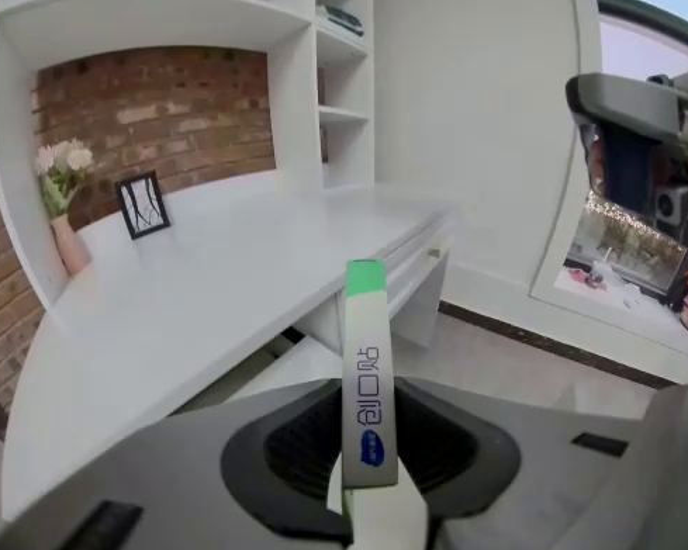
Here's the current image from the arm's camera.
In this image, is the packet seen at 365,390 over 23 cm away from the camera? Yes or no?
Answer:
No.
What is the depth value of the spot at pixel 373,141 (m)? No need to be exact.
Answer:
0.75 m.
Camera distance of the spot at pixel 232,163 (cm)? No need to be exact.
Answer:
68 cm.
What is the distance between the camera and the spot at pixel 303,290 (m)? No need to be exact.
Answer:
0.20 m.
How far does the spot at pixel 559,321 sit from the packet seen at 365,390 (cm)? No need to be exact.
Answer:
116 cm.
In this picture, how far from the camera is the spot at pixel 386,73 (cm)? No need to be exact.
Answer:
75 cm.
